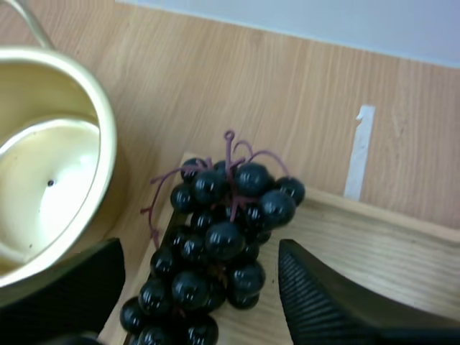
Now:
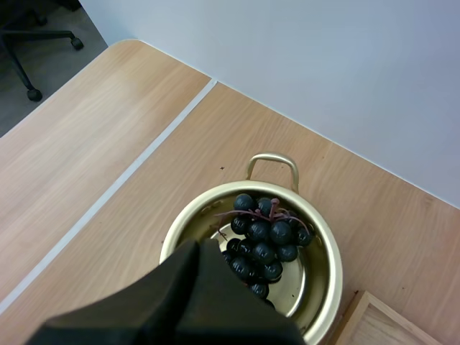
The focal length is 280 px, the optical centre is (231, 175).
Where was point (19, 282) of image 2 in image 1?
out of view
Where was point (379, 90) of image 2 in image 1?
out of view
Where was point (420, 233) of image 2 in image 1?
[254, 75]
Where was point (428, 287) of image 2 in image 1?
[271, 130]
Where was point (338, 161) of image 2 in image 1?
[147, 24]
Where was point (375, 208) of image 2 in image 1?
[198, 64]
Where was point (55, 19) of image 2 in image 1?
out of view
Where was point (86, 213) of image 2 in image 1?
out of view
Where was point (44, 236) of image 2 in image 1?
out of view
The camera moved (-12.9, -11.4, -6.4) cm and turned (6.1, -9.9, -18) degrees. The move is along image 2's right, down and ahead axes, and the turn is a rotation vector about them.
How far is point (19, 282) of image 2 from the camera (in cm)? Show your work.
In image 1: out of view, so can't triangulate
Depth by eye ≈ 34.0 cm
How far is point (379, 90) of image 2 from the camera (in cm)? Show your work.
In image 1: out of view, so can't triangulate
Depth by eye ≈ 26.3 cm
